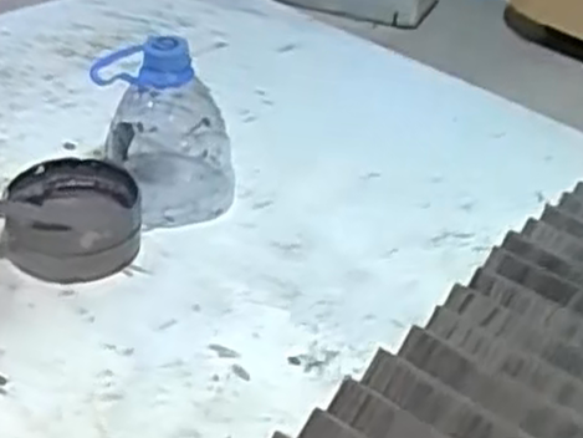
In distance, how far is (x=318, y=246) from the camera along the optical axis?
71.0 cm

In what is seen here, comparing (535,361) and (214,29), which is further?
(214,29)

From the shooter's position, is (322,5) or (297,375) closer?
(297,375)

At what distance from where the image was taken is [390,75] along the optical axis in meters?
0.950

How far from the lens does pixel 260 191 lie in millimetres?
770

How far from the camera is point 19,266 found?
2.165ft

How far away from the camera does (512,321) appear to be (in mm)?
458

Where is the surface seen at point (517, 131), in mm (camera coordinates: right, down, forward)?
(202, -78, 869)

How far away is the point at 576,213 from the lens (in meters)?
0.546

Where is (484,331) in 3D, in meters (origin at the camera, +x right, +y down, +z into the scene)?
(0.089, 0.052, 0.450)

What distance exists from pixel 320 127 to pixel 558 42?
1.076 feet

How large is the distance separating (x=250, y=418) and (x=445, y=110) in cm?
41.5

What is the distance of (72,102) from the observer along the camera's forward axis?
2.921 feet

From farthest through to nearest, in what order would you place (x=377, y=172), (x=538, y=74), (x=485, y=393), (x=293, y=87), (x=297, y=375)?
(x=538, y=74)
(x=293, y=87)
(x=377, y=172)
(x=297, y=375)
(x=485, y=393)

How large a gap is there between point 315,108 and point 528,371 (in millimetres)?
479

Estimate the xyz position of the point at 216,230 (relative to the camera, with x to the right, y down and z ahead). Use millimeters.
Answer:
(-56, 9, 728)

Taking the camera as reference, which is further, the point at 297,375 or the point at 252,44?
the point at 252,44

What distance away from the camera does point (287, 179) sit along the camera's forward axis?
78.7 cm

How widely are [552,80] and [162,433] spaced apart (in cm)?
64.4

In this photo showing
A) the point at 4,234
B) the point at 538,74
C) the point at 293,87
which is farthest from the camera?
the point at 538,74

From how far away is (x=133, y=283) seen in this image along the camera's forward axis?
65.7 cm

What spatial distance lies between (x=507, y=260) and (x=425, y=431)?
0.124m

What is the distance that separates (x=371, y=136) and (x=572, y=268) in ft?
1.184
